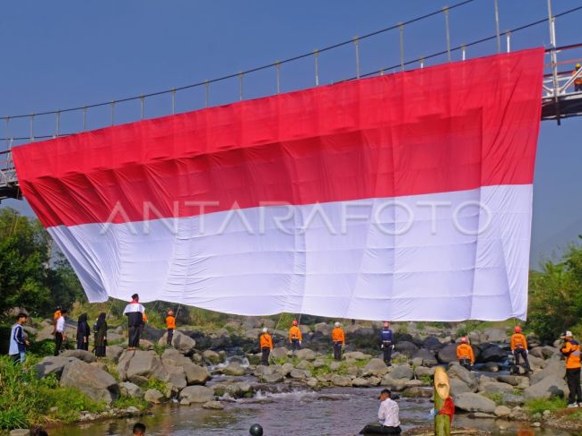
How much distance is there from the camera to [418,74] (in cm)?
2539

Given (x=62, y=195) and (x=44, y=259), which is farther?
(x=44, y=259)

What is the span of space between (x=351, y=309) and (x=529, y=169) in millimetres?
8132

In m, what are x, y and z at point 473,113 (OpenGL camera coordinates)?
(6.43, 3.69, -24.24)

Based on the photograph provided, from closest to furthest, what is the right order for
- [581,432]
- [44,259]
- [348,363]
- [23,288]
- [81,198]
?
[581,432], [23,288], [348,363], [81,198], [44,259]

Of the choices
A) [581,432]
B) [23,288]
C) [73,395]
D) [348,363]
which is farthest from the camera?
[348,363]

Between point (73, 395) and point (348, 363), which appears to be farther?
point (348, 363)

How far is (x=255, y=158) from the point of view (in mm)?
28683

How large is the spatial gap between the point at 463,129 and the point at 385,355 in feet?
29.7

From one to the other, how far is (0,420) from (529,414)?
1268 cm

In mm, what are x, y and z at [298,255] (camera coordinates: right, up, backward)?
(289, -1514, -27796)

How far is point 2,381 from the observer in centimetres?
1683

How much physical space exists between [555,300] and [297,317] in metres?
20.9

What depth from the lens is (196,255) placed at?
30.4 metres

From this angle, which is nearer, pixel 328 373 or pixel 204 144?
pixel 328 373

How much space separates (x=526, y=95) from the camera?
23.5 m

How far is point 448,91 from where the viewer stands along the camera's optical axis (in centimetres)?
2469

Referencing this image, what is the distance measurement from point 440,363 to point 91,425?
46.3 ft

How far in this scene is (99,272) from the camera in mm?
33348

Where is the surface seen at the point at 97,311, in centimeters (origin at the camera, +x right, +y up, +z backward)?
(-1340, -645, -4791)

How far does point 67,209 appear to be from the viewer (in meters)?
33.9

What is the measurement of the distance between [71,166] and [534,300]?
2261cm

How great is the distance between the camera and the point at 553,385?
1828cm
